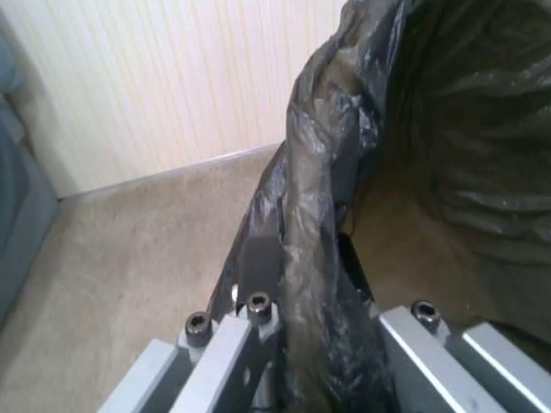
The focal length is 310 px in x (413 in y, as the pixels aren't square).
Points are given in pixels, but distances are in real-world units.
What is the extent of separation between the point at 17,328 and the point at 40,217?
0.23m

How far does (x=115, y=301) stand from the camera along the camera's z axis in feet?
2.12

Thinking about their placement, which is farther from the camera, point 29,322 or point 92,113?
point 92,113

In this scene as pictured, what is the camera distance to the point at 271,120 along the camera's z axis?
85.2 cm

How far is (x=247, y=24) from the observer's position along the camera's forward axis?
2.348ft

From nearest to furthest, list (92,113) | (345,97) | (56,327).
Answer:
(345,97) → (56,327) → (92,113)

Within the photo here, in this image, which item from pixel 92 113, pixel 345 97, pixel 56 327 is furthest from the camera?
pixel 92 113

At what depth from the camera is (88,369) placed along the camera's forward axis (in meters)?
0.56

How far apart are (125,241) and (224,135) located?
1.070 ft

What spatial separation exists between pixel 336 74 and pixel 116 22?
70.7 cm

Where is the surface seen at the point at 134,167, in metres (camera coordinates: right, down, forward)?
(-0.395, -0.081, 0.870)

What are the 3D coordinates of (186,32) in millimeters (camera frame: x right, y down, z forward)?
(-201, -293, 707)

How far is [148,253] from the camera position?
72.1cm

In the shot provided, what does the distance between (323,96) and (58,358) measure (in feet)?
2.23

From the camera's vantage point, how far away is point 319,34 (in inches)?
29.62

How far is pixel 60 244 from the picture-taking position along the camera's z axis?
77.4 centimetres

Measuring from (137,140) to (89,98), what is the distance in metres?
0.13

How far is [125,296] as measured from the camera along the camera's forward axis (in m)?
0.65

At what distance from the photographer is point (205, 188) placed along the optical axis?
0.83 metres

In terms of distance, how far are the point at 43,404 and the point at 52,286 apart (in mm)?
230

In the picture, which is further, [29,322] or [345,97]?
[29,322]

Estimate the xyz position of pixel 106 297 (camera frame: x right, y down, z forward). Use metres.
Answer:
(-0.363, 0.148, 0.657)

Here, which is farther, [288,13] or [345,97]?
[288,13]
